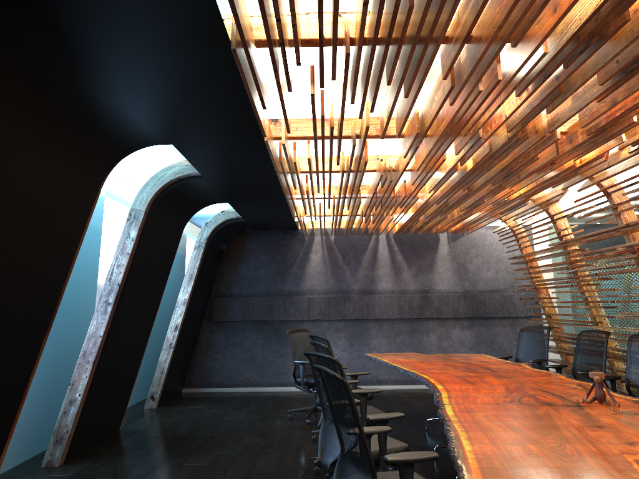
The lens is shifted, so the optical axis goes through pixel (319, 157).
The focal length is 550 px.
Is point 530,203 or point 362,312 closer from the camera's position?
point 530,203

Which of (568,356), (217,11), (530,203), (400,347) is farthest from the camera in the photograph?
(400,347)

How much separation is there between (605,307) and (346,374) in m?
3.37

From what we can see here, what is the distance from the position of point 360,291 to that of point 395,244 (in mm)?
1183

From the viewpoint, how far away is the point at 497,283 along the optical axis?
35.7 ft

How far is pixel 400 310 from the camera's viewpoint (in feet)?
35.2

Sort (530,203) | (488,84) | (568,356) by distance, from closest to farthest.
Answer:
(488,84), (530,203), (568,356)

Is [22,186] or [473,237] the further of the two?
[473,237]

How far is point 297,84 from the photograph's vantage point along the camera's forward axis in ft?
16.7

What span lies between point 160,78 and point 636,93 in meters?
3.30

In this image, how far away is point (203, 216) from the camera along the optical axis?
491 inches

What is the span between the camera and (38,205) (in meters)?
4.08

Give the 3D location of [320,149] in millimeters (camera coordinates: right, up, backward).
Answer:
(12, 107, -7237)

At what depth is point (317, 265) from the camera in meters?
11.0

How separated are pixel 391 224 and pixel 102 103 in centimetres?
692

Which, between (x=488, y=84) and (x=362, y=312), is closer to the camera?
(x=488, y=84)

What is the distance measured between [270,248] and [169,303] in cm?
246

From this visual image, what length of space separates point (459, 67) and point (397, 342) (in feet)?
27.0

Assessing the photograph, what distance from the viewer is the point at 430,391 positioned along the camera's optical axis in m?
4.97

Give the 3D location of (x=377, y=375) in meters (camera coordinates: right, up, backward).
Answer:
(1.10, -4.17, -10.46)

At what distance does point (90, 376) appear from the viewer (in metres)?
5.89

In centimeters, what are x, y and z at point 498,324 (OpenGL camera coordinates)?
(349, -326, -1068)

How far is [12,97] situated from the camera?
3397 millimetres
